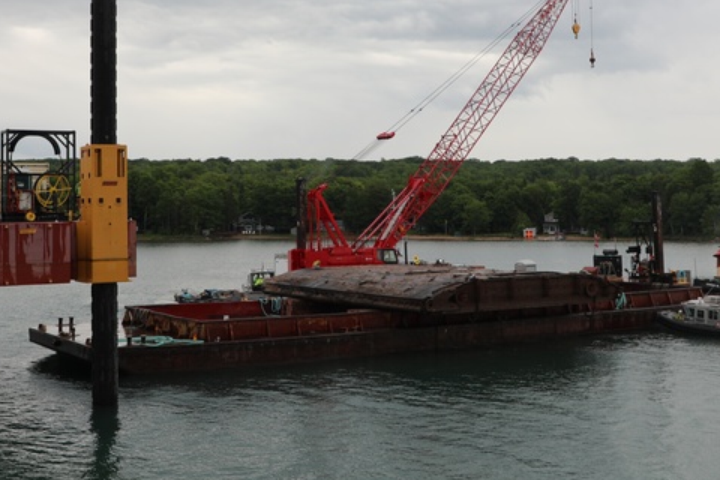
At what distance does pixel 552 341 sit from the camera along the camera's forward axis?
188ft

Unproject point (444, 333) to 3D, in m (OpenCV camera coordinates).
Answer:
(4.82, 5.37, 52.05)

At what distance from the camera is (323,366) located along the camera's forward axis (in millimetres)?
46322

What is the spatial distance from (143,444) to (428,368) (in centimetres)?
1996

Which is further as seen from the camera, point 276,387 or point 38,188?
point 276,387

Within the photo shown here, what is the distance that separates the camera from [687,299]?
6919 cm

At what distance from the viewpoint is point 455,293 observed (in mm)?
51509

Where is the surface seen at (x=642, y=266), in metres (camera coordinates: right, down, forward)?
(23.17, 2.00, 74.84)

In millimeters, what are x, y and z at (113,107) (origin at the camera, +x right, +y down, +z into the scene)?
(-9499, -5089, 32522)

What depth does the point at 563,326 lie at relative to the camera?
58.1 m

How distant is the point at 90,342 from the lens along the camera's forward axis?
38441mm

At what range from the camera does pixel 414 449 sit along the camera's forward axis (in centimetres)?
3132

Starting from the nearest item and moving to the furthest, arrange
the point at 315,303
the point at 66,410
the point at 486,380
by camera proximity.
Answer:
the point at 66,410 → the point at 486,380 → the point at 315,303

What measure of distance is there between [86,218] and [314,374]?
16.1 m

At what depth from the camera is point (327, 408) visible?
36.9m

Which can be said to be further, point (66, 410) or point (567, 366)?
point (567, 366)

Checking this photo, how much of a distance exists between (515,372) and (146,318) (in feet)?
65.2

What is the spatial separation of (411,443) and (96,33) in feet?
62.9

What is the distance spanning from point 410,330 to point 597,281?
633 inches

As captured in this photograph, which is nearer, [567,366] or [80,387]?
[80,387]

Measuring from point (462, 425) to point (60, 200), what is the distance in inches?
719

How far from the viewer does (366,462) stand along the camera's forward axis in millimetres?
29519

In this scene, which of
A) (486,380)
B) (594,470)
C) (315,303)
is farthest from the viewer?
(315,303)
